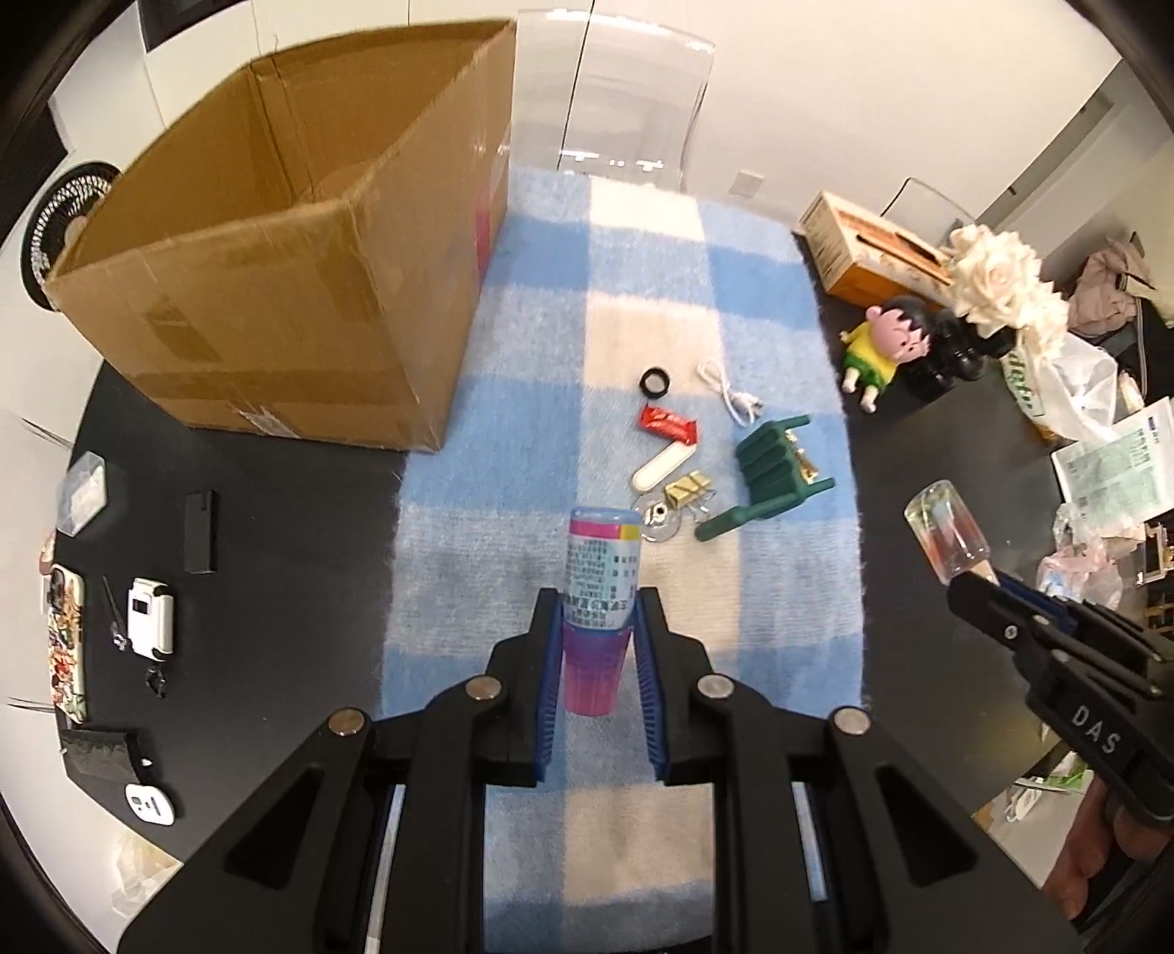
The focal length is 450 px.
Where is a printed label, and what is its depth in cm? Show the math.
Position in the image: (600, 588)
Endpoints: (598, 629), (605, 525)
Size in the image = √((605 − 598)² + (629 − 525)²) = 104 px
Real size ≈ 2.7 cm
Depth = focal length × real size / size in the image = 450 × 2.7 / 104 = 11.7 cm
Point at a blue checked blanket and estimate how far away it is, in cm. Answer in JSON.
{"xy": [514, 368], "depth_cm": 34.7}
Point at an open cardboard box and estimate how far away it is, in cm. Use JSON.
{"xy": [294, 257], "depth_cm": 12.2}
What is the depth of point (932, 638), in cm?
35.2
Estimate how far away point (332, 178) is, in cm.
34.2
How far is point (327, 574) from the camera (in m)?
0.278
